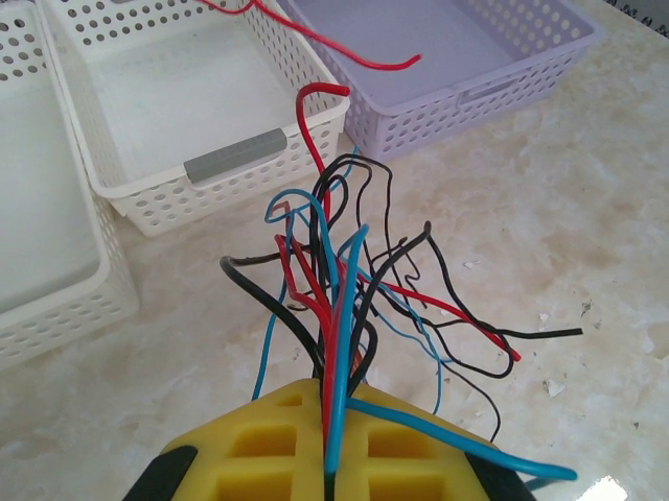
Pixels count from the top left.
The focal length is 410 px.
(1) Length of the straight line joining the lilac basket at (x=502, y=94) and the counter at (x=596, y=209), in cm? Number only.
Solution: 14.3
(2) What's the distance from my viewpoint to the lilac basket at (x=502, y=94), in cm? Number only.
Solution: 40.1
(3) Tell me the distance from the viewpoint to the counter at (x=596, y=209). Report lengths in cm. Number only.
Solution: 39.1
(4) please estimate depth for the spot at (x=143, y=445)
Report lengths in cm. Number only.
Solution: 28.9
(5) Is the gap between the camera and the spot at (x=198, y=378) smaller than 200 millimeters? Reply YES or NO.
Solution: NO.
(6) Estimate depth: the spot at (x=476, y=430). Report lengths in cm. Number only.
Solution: 29.7
